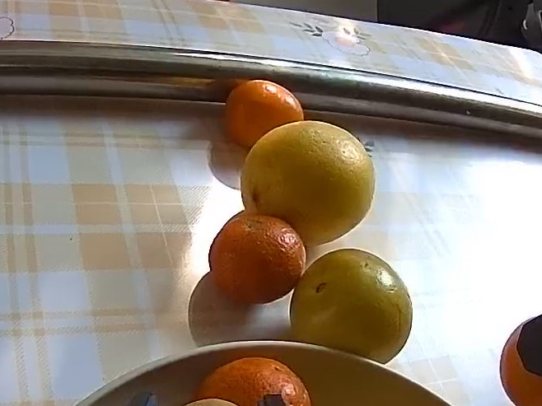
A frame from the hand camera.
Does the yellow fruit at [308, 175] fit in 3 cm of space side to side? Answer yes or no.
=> no
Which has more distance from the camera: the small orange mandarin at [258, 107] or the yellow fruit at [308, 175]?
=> small orange mandarin
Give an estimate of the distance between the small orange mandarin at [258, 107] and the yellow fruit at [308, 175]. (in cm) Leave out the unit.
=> 7.2
